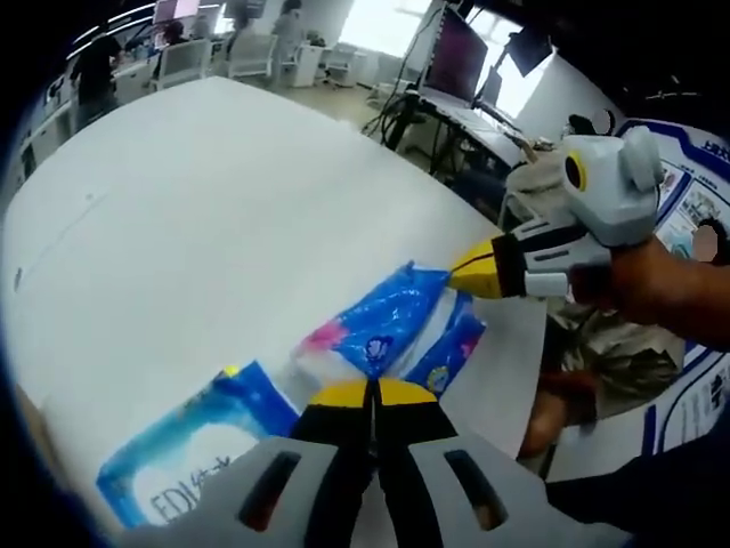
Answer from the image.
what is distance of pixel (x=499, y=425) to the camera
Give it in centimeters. approximately 17.6 cm
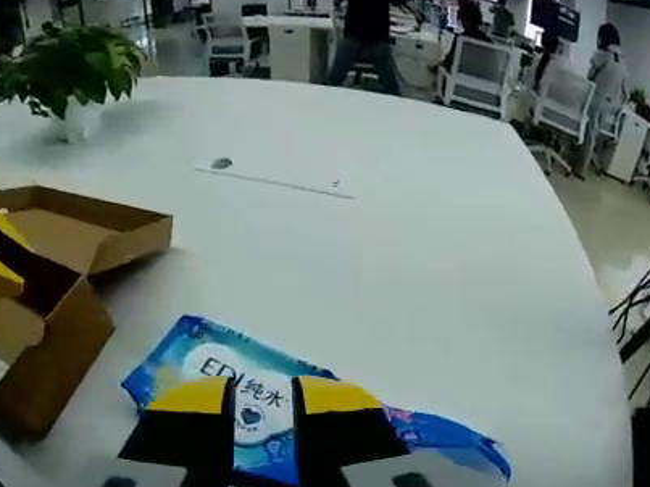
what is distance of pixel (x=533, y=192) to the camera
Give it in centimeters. approximately 62.1 cm
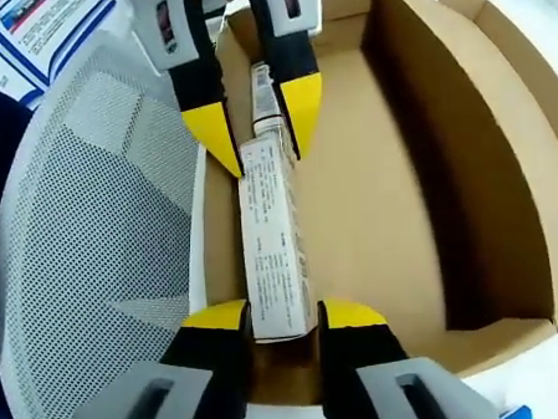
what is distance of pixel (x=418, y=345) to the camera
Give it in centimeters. approximately 14.1 cm
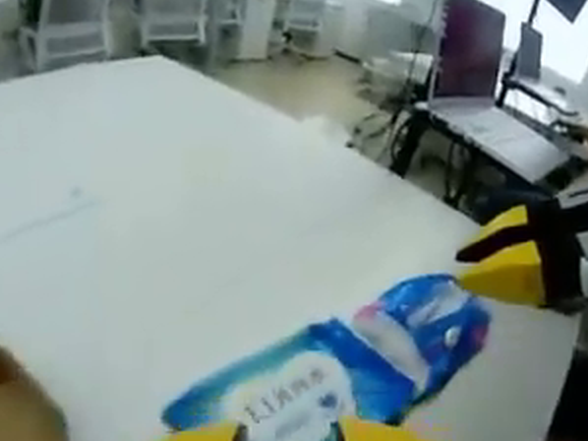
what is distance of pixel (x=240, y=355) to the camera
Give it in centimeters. approximately 35.6 cm
